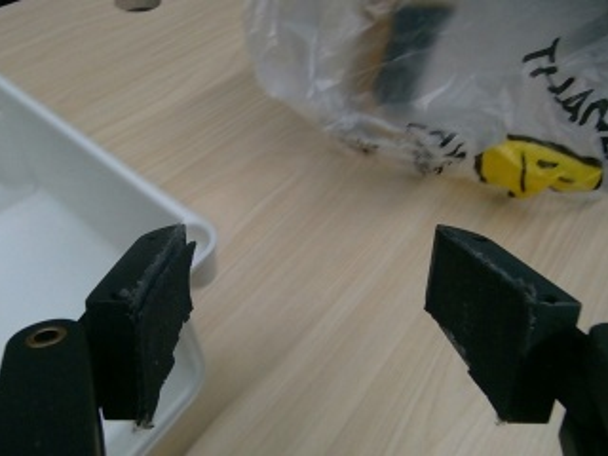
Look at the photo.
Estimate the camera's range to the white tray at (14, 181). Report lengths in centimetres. 25.8 centimetres
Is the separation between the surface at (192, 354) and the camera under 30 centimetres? yes
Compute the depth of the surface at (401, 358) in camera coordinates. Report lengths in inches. 9.0 inches
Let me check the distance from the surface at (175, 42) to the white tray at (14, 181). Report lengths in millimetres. 213 millimetres
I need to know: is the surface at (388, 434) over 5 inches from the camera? yes
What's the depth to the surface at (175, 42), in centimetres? 39.3 centimetres
